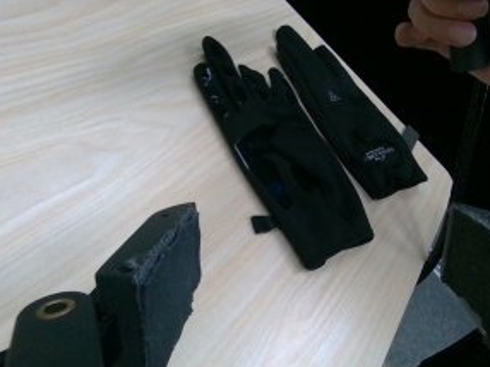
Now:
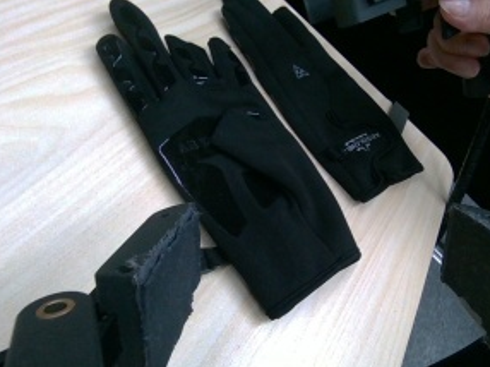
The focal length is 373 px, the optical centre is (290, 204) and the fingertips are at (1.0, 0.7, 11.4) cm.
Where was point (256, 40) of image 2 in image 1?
[301, 70]
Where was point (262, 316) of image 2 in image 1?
[301, 267]
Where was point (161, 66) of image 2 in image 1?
[237, 86]
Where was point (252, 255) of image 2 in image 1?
[296, 224]
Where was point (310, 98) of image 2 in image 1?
[341, 117]
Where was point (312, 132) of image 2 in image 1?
[341, 143]
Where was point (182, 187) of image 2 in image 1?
[250, 172]
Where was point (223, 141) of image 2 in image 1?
[277, 143]
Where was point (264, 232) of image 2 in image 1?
[305, 209]
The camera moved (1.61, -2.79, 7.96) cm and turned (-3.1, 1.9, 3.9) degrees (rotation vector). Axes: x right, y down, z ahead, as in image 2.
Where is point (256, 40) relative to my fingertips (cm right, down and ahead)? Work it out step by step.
In image 1: (301, 70)
Lens distortion: small
Without the rotation = (301, 70) rotated by (3.1, -1.9, -3.9) degrees = (279, 47)
Shift in x = 279 - 256 = 23 px
Pixels from centre = 279 - 290 = -11 px
Depth = (focal length × move right - pixels from centre × move ahead) / shift = (373 × 1.61 - (-11) × 7.96) / 23 = (600.53 - (-87.56)) / 23 = 688.09 / 23 = 29.9 cm
Right of the camera = (x - centre x) × depth / focal length = (256 - 290) × 29.9 / 373 = -2.7 cm
Down from the camera = (y - centre y) × depth / focal length = (40 - 204) × 29.9 / 373 = -13.1 cm
From the fingertips = (right, down, depth) - fingertips = (-2.7, -13.1, 29.9) - (1.0, 0.7, 11.4) = (-3.7, -13.8, 18.5) cm
Would closing now pinch that exact spot? no
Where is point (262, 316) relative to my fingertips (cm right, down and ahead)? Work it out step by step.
In image 1: (301, 267)
Lens distortion: small
Without the rotation = (301, 267) rotated by (3.1, -1.9, -3.9) degrees = (292, 246)
Shift in y = 246 - 316 = -70 px
Pixels from centre = 246 - 204 = 42 px
Depth = (focal length × move down - pixels from centre × move ahead) / shift = (373 × (-2.79) - 42 × 7.96) / (-70) = (-1040.67 - 334.32) / (-70) = -1374.99 / (-70) = 19.6 cm
Right of the camera = (x - centre x) × depth / focal length = (262 - 290) × 19.6 / 373 = -1.5 cm
Down from the camera = (y - centre y) × depth / focal length = (316 - 204) × 19.6 / 373 = 5.9 cm
From the fingertips = (right, down, depth) - fingertips = (-1.5, 5.9, 19.6) - (1.0, 0.7, 11.4) = (-2.5, 5.2, 8.2) cm
Would closing now pinch that exact spot? no
